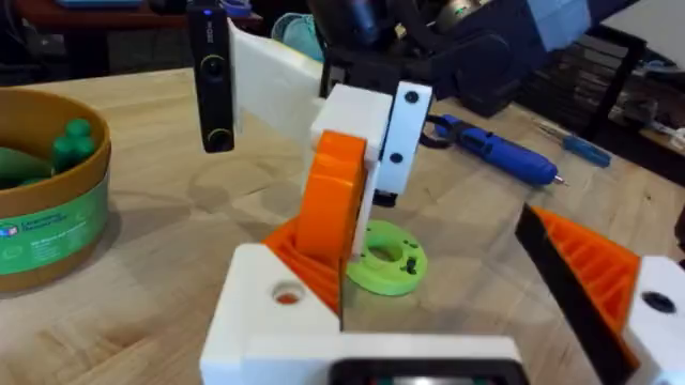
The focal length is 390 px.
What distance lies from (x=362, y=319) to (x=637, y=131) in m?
1.482

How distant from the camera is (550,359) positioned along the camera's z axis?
34.7 centimetres

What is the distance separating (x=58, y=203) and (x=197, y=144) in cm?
23.7

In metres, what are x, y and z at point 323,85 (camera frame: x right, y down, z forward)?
(-0.009, -0.065, 0.226)

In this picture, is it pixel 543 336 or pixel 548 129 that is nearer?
pixel 543 336

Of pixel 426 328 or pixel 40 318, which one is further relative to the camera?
pixel 426 328

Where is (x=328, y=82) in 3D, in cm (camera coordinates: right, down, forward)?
(-0.6, -6.5, 22.2)

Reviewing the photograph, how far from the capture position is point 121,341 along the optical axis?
0.882 ft

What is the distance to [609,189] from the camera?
2.190 feet

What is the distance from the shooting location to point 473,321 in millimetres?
360

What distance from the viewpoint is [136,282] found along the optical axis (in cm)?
30.7

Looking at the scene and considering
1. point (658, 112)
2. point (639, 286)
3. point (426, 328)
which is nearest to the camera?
point (639, 286)

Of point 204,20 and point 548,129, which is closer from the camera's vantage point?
point 204,20

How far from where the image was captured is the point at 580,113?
4.289ft

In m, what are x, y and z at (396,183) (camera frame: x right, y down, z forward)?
(0.034, -0.008, 0.235)

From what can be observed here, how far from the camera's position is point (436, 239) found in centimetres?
44.4

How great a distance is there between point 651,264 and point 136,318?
0.303 meters

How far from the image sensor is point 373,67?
0.676 feet

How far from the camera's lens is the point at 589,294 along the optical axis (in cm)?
11.9

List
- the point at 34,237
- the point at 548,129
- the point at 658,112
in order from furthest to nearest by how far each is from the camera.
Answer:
the point at 658,112 → the point at 548,129 → the point at 34,237

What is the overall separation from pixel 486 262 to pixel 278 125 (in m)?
0.286

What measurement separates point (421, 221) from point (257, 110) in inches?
10.03

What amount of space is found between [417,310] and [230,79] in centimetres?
25.3
